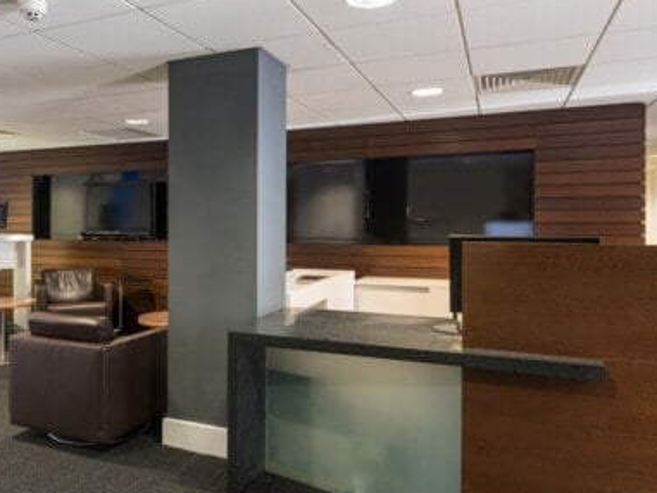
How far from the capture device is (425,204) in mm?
5983

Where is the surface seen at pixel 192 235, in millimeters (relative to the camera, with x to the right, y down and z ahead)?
(-871, -70, 3487)

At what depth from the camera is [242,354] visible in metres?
3.00

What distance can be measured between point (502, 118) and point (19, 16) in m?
4.43

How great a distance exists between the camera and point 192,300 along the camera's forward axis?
3.48 metres

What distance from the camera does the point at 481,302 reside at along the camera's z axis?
2.71 metres

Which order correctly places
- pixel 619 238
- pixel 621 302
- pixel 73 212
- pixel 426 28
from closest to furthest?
pixel 621 302 < pixel 426 28 < pixel 619 238 < pixel 73 212

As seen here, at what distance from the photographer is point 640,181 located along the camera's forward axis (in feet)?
17.9

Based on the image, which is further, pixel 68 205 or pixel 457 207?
pixel 68 205

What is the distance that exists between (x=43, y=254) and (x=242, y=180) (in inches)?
217

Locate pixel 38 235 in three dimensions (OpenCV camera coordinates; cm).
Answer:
(-417, -16, 762)

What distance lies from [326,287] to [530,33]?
9.22 feet

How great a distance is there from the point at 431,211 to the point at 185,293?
3.20 meters

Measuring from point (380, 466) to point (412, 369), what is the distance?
0.53 metres

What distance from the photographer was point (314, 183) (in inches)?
250

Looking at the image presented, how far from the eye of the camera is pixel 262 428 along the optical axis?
325 centimetres

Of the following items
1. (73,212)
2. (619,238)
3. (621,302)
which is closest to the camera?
(621,302)

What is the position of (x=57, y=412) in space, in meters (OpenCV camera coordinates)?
(-1.75, 1.07, 3.43)

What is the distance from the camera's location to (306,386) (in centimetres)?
318

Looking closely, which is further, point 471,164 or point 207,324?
point 471,164

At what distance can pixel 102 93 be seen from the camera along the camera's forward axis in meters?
4.32

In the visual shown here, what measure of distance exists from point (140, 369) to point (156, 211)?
147 inches
